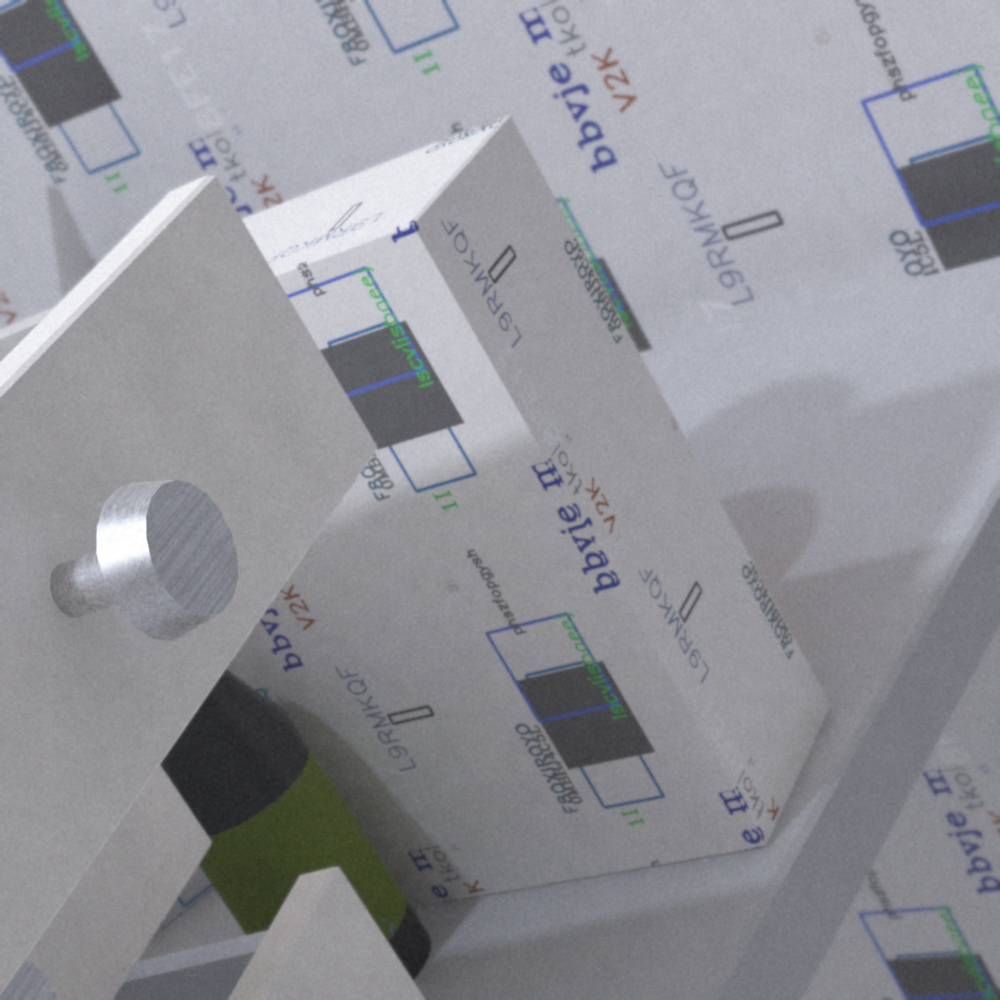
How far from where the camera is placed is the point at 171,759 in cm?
66.5

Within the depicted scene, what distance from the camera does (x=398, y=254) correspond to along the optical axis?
600 mm

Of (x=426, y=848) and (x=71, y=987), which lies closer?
(x=71, y=987)

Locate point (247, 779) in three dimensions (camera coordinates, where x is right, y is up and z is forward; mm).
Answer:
(-69, -76, 664)

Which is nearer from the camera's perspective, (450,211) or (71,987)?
(71,987)

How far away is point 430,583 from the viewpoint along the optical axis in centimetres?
65.6

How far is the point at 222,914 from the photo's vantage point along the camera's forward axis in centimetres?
79.1

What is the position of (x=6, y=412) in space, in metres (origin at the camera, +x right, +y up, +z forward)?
(-0.086, 0.015, 0.425)

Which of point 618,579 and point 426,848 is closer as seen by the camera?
point 618,579

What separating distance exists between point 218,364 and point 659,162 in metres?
0.59

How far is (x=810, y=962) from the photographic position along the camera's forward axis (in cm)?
65.1

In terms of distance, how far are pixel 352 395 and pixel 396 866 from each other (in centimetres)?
16.4

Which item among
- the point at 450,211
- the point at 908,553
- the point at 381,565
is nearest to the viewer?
the point at 450,211

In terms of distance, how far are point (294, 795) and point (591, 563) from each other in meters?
0.11

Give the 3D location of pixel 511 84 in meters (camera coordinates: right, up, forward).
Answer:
(0.005, 0.180, 1.061)

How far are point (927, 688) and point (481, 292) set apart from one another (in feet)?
0.66

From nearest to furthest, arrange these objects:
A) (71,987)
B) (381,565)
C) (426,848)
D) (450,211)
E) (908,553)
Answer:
1. (71,987)
2. (450,211)
3. (381,565)
4. (426,848)
5. (908,553)

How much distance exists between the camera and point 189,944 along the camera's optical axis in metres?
0.78

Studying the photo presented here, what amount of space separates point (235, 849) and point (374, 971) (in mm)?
89

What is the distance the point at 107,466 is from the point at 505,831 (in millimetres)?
282

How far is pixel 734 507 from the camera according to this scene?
0.86 meters

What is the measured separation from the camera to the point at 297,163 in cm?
114.4

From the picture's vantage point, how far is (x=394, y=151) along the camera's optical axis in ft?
3.65
